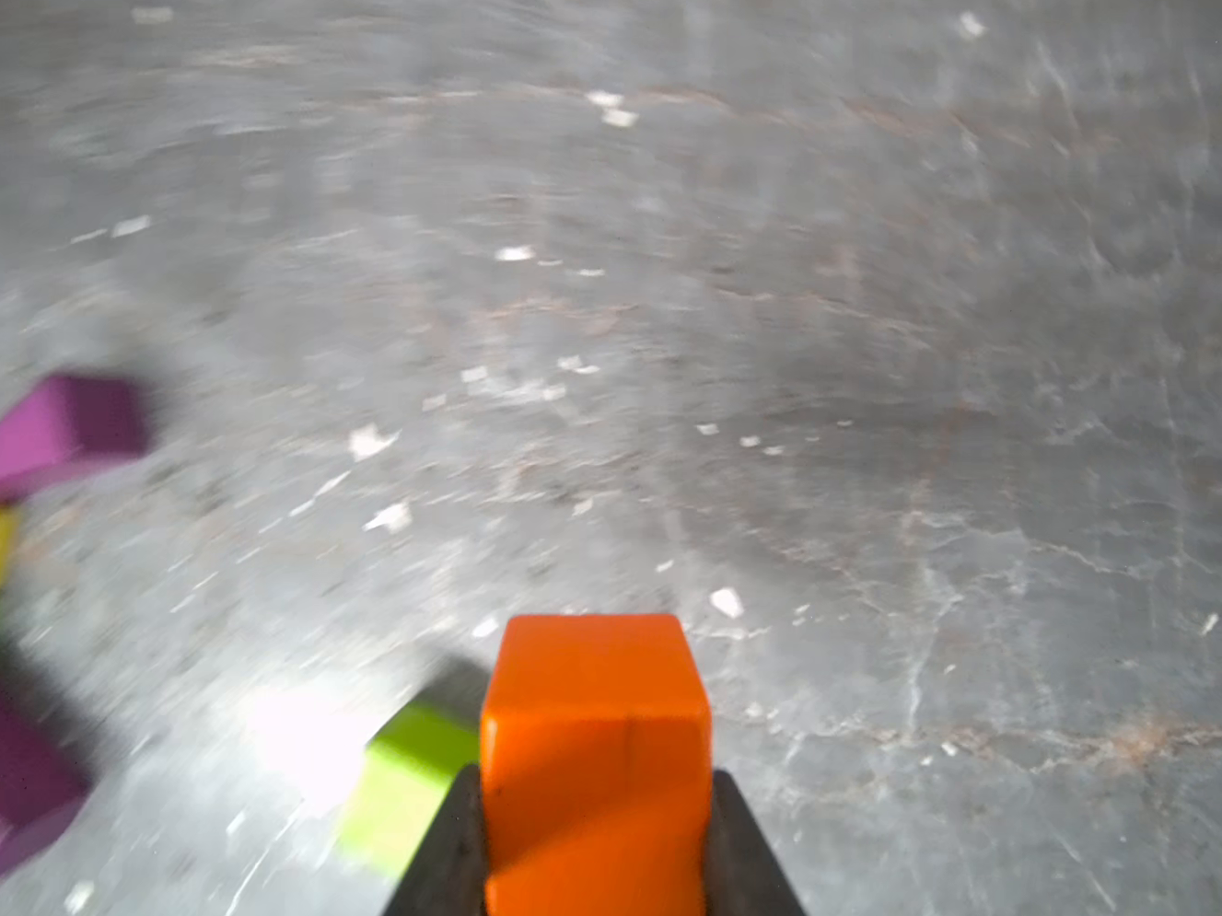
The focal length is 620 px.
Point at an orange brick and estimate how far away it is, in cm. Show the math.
Position in the image: (598, 713)
Endpoints: (484, 805), (709, 805)
Size in the image = 709 - 484 = 225 px
Actual size ~ 2.9 cm
Depth = focal length * actual size / size in the image = 620 * 2.9 / 225 = 8.0 cm
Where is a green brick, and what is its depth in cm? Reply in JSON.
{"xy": [420, 747], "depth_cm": 18.2}
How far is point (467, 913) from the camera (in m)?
0.072
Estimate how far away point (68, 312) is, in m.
0.220
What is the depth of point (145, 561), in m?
0.215
